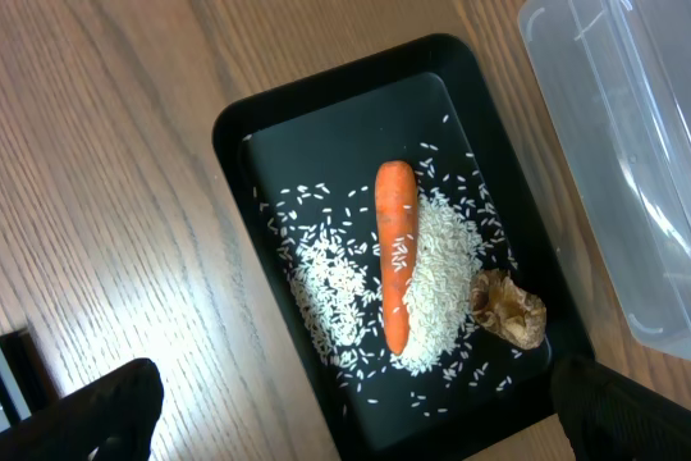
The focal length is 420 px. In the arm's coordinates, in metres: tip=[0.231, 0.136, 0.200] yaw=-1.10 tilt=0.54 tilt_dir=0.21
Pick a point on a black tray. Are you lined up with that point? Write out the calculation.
Black tray: at (351, 119)
Where the gripper would land: (313, 295)
Gap right in the image: about 0.026 m
Gap up in the image: about 0.130 m
Image right, in the arm's axes = (cos(yaw), sin(yaw)) = (cos(-1.10), sin(-1.10)) = (0.454, -0.891)
Image up, in the arm's axes = (-sin(yaw), cos(yaw)) = (0.891, 0.454)
Move = gap right * image right + gap up * image up = 0.026 * (0.454, -0.891) + 0.130 * (0.891, 0.454) = (0.128, 0.036) m
Goal = tip + move = (0.231, 0.136) + (0.128, 0.036) = (0.359, 0.172) m
Length of the move = sqrt(0.128^2 + 0.036^2) = 0.133 m
Lined up (within 0.02 m)? 0.133 >= 0.02, so no
